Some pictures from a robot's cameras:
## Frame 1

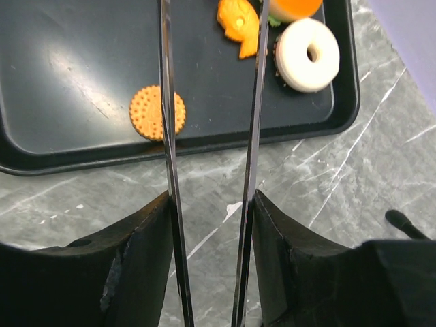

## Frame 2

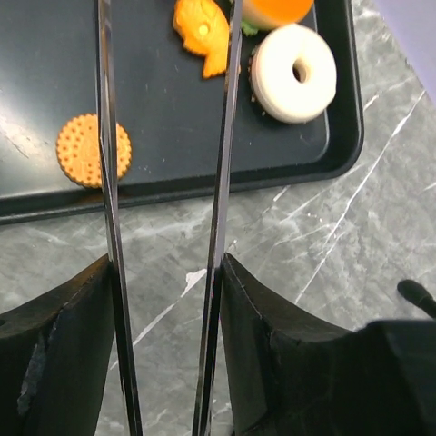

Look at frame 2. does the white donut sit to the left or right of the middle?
Right

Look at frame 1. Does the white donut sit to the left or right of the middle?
Right

